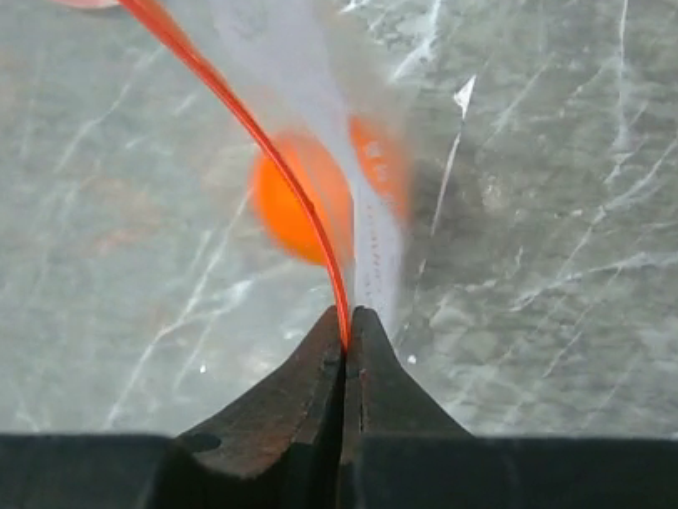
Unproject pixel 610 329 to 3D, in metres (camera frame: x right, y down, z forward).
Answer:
(0.153, 0.042, 0.361)

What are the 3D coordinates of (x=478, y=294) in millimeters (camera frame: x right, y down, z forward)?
(83, 24, 386)

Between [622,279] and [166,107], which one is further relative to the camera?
[166,107]

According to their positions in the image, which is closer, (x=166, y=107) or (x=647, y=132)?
(x=647, y=132)

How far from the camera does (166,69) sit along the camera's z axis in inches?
17.96

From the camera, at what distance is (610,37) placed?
362 mm

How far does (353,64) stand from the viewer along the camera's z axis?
412 millimetres

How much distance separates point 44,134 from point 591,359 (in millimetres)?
408

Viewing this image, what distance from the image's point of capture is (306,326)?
16.58 inches

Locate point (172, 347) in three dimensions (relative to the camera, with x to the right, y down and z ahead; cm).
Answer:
(-11.2, 6.3, 45.2)

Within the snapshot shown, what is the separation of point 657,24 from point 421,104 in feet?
0.459

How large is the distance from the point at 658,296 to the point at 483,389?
11.2cm

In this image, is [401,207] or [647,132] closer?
[647,132]

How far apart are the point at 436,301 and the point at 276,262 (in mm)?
108

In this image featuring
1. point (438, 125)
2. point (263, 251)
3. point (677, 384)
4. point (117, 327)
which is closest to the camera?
point (677, 384)

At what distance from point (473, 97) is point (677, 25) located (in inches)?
4.66

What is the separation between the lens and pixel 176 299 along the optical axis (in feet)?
1.481

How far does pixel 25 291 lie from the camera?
0.492 metres

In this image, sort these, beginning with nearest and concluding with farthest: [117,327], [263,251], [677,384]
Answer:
1. [677,384]
2. [263,251]
3. [117,327]

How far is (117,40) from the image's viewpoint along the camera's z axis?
46.9 cm

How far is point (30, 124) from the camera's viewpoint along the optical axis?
49.3 cm

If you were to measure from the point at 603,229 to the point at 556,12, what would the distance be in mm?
129

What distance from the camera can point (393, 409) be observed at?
0.088 metres
